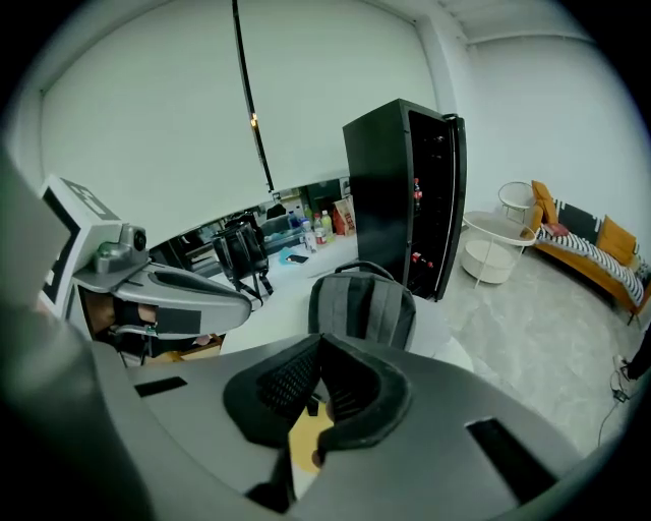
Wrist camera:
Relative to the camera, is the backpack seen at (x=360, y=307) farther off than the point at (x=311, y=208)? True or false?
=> false
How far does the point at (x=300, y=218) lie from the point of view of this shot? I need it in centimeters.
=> About 133.1 centimeters.
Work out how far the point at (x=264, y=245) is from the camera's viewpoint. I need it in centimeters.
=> About 109.1 centimeters from the camera.
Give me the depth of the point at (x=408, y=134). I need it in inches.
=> I'd estimate 14.7 inches.
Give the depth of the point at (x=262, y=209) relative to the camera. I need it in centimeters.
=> 118.7 centimeters from the camera.
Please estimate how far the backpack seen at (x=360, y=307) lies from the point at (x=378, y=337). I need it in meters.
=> The distance is about 0.080 meters.
